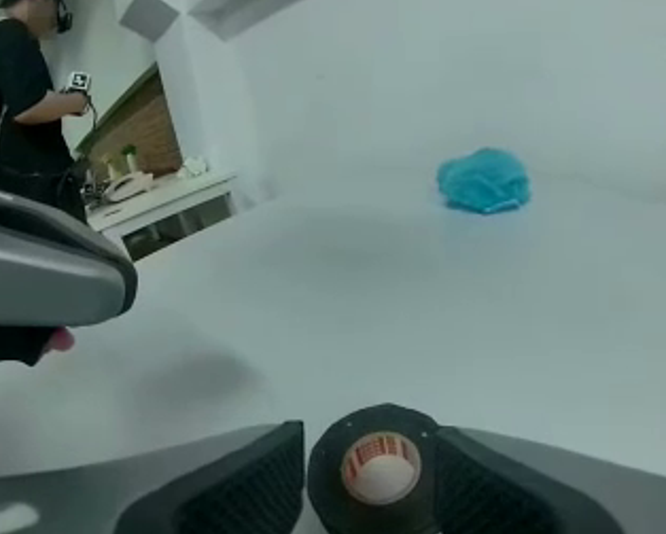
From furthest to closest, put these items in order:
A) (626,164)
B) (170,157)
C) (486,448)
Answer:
(170,157) > (626,164) > (486,448)

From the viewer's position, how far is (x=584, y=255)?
0.281m

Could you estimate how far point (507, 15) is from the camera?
22.45 inches

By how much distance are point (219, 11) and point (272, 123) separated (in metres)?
0.605

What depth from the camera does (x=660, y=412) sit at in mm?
122

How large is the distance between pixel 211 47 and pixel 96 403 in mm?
1510

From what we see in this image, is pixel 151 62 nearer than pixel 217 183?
No

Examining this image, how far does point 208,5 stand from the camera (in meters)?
1.100

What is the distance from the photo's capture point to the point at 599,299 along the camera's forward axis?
0.219m

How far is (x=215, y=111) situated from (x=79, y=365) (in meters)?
1.332

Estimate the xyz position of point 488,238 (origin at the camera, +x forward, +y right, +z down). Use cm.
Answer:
(35.9, 18.8, -3.6)

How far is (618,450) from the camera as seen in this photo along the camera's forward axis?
117 mm

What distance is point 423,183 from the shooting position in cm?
62.3

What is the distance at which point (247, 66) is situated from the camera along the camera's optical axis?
4.068 ft

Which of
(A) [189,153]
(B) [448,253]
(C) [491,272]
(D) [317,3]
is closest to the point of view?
(C) [491,272]

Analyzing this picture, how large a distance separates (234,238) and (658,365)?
0.552 m

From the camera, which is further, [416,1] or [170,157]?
[170,157]

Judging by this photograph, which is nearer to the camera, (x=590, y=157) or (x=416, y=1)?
(x=590, y=157)

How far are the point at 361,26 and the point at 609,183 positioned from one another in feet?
2.644

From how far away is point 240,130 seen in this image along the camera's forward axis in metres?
1.422

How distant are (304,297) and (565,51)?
2.511 feet

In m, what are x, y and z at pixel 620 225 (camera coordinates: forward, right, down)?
(0.316, 0.366, -0.056)

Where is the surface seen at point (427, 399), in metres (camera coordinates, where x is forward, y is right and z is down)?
(0.186, 0.058, 0.084)
